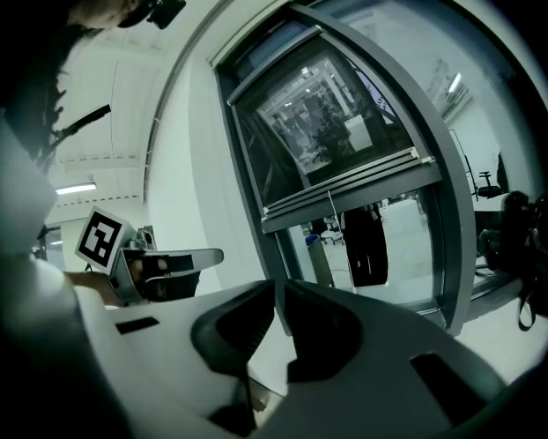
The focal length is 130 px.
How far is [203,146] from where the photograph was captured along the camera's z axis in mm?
538

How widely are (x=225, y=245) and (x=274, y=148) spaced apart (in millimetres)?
479

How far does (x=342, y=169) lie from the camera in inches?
16.27

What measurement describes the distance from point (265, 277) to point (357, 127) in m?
0.736

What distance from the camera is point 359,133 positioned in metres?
0.349

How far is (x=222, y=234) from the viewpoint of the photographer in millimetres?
527

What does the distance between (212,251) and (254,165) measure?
0.575 meters

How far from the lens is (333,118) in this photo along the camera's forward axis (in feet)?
1.276

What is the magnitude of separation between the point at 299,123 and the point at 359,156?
28.5 centimetres

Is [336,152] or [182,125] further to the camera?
[182,125]

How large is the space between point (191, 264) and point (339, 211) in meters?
0.448

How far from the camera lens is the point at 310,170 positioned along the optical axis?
487 mm

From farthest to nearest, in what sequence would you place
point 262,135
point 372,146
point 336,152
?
point 262,135, point 336,152, point 372,146

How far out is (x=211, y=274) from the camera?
0.481 m

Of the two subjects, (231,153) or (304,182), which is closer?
(304,182)

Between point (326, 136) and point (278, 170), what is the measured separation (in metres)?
0.245

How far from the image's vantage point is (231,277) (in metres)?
0.503

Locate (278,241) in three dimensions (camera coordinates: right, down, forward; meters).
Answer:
(0.026, 0.123, 0.723)

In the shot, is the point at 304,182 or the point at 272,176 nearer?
the point at 304,182

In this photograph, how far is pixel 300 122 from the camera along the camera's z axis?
469 mm

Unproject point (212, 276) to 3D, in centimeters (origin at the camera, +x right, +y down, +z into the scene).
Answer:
(-24.1, 22.6, 48.0)

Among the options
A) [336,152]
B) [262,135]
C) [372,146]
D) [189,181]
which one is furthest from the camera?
[262,135]

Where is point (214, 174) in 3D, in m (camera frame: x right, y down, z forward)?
(-0.271, -0.201, 0.558)
